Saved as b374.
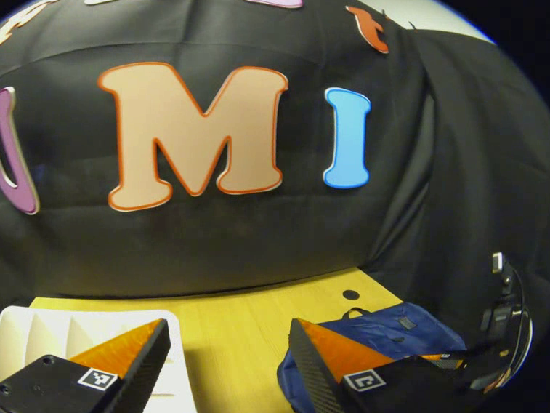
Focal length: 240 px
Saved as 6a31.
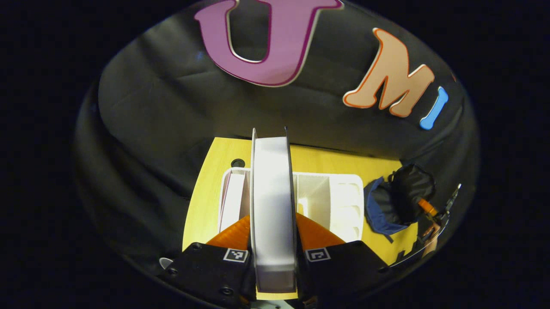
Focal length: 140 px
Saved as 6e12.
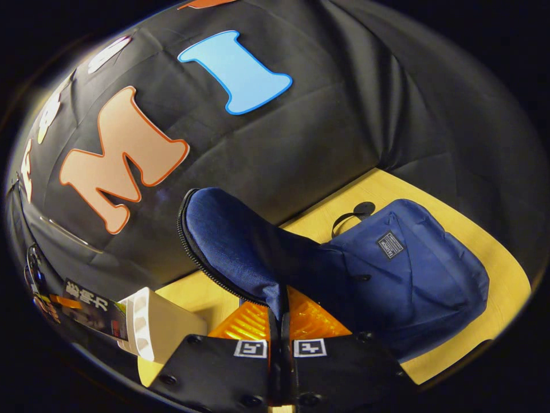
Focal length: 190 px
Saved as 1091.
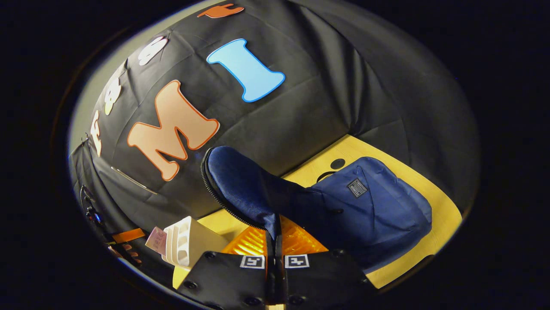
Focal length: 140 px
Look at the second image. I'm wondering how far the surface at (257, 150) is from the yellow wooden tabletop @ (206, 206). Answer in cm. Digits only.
37.4

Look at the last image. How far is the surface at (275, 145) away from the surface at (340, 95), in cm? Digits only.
11.7

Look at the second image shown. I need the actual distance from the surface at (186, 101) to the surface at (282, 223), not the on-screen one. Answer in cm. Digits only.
42.3

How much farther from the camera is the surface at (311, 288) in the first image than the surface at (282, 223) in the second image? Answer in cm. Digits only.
55.6

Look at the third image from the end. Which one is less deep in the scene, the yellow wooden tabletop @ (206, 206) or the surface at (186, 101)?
surface at (186, 101)

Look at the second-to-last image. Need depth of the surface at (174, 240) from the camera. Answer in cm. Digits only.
15.4

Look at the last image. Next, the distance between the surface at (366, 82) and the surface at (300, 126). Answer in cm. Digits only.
12.7

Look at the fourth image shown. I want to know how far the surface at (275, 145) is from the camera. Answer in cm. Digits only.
16.4

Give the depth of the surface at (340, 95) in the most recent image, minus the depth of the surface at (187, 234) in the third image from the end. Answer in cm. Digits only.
-17.1

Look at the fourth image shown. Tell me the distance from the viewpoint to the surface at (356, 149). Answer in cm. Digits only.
14.5

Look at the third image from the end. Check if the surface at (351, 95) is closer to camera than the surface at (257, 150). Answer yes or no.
no

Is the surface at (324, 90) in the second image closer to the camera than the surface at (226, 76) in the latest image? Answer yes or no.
no

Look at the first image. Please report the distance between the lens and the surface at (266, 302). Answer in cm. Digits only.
58.0

